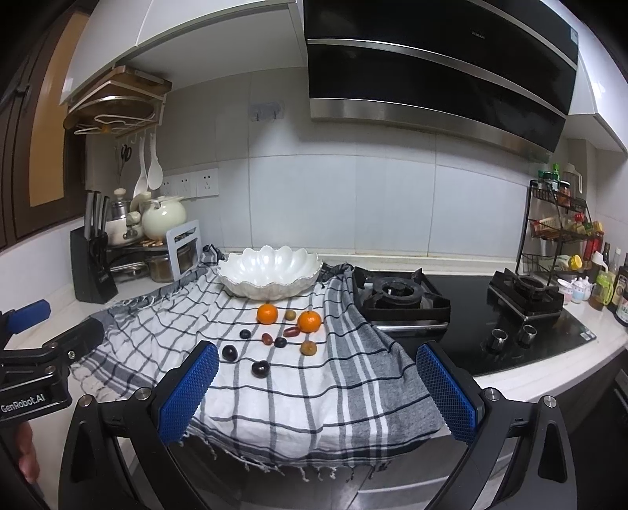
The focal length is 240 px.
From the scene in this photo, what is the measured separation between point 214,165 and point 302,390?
71.3 cm

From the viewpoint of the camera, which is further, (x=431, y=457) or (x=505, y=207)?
(x=505, y=207)

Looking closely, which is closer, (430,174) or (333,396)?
(333,396)

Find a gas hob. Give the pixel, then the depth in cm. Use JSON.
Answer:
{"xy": [397, 296], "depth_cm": 50.2}

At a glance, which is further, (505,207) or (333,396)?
(505,207)

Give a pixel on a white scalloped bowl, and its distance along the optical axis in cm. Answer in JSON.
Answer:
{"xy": [271, 270], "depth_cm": 72.7}

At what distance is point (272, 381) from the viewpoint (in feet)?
1.118

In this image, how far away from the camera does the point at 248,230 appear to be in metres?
0.774

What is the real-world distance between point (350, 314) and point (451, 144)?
2.101ft

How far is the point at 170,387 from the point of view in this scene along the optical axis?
0.234ft

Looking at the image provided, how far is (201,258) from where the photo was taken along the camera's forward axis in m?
0.742

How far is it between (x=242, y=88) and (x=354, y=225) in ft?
1.940

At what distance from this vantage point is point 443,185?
680mm

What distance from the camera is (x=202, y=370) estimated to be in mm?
94

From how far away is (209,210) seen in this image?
0.751 metres

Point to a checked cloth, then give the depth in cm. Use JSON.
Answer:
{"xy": [314, 388], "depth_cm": 32.9}

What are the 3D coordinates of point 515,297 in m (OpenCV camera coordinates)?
(0.545, 0.078, 0.498)

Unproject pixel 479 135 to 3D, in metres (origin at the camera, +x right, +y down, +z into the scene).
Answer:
(0.481, -0.398, 0.517)

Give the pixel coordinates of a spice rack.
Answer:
(557, 232)

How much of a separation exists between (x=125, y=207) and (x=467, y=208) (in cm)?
117.2

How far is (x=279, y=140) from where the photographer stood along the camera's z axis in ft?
2.162
